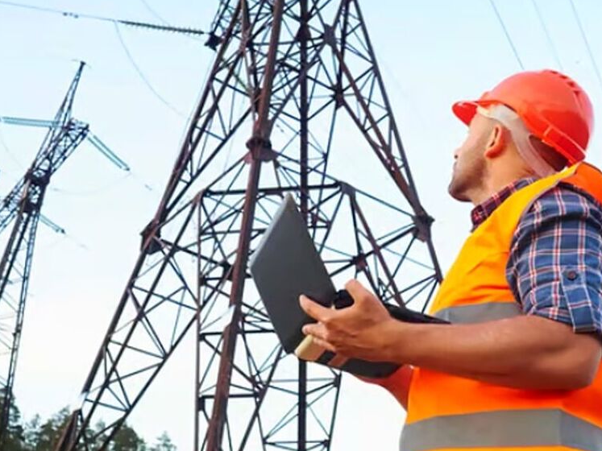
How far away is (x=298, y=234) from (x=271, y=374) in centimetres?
809

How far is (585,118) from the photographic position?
1.75m

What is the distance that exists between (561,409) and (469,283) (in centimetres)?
28

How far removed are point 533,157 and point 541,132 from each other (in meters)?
0.05

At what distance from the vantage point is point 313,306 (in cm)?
147

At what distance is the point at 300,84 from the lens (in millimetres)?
10819

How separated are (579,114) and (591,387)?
0.61 meters

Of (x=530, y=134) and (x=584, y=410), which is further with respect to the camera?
(x=530, y=134)

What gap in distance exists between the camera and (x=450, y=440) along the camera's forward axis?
1.41 metres

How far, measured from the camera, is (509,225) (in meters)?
1.48

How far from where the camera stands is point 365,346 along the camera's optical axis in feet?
4.62

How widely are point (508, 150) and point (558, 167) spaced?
0.10 meters

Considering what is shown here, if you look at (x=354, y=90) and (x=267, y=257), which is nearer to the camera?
(x=267, y=257)

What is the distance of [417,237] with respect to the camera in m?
10.4

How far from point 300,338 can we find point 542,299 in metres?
0.44

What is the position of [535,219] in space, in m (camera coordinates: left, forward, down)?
(-0.38, 1.42, -0.01)

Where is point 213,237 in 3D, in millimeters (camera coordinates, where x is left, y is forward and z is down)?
(1011, 10063, 145)

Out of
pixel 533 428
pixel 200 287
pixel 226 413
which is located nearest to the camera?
pixel 533 428

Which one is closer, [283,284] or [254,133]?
[283,284]

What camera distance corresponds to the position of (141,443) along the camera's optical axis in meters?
35.5

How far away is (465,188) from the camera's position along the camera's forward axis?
1.81m

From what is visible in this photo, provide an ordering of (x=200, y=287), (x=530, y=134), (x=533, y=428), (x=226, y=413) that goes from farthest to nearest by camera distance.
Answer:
(x=200, y=287) > (x=226, y=413) > (x=530, y=134) > (x=533, y=428)

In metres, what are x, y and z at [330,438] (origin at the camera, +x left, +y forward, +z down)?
(-0.38, 11.34, 2.79)
